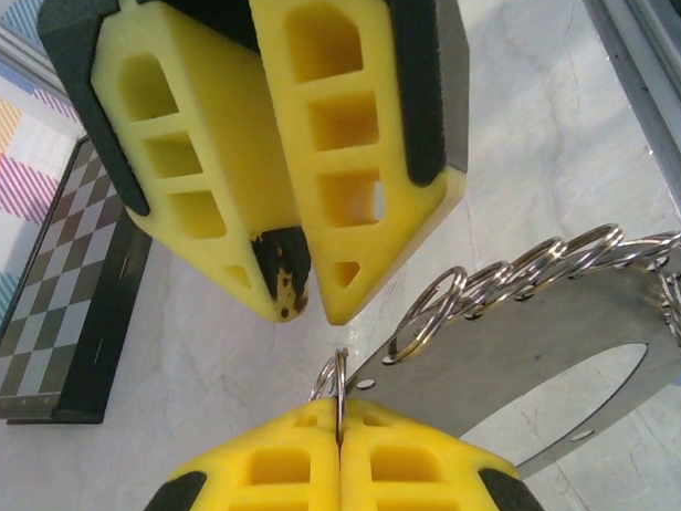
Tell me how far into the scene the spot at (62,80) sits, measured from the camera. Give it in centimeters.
~7.6 cm

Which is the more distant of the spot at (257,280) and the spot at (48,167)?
The spot at (48,167)

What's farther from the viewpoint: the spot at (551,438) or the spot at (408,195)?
The spot at (551,438)

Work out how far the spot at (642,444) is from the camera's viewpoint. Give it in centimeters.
~16.6 cm

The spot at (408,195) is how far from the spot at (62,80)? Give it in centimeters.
~6.4 cm

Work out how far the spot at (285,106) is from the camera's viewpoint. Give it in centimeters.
~6.6 cm

